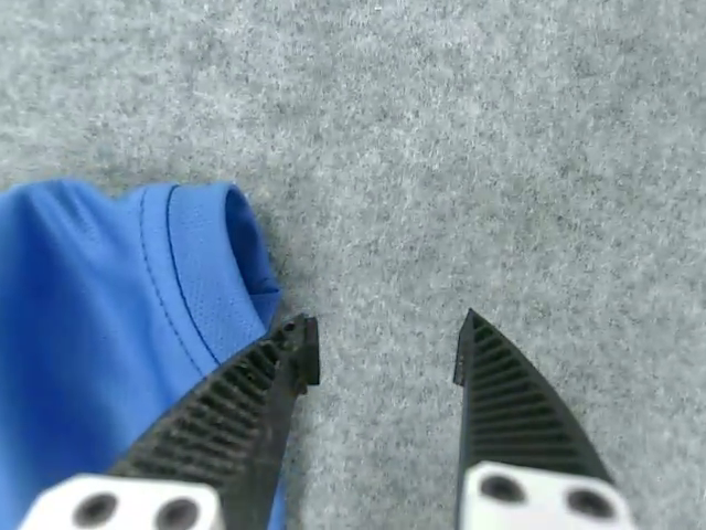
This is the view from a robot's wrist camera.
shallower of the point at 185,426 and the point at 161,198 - The point at 185,426.
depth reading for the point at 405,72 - 165 mm.
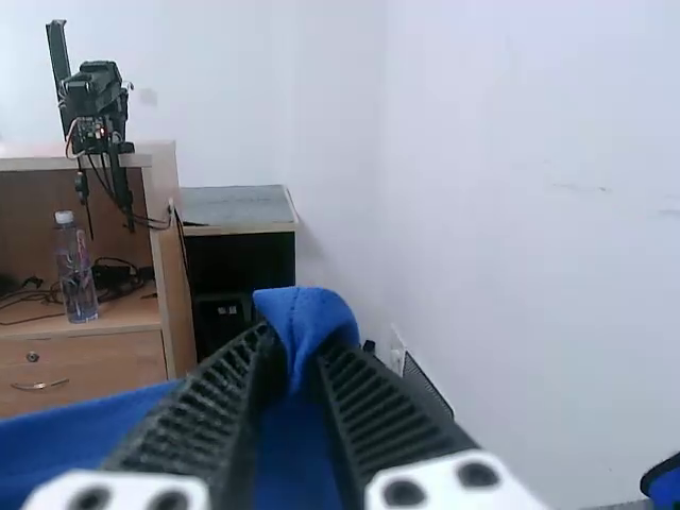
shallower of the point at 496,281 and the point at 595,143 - The point at 595,143.
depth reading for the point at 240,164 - 1236 mm.
